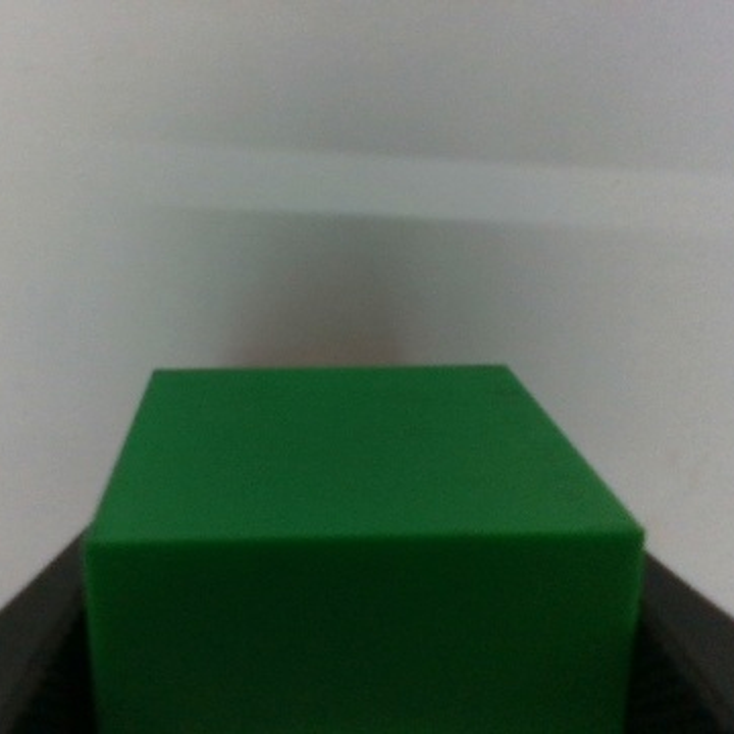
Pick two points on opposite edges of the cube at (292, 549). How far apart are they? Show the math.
Physical size ≈ 5.6 cm
Edge pixels: (86, 549), (643, 549)
Apparent size = 643 - 86 = 557 px
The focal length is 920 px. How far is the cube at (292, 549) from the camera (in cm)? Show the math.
Distance from the camera = focal length × physical size / apparent size = 920 × 5.6 / 557 = 9.2 cm
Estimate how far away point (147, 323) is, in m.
0.22
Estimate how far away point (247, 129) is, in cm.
21.9
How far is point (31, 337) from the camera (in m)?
0.22
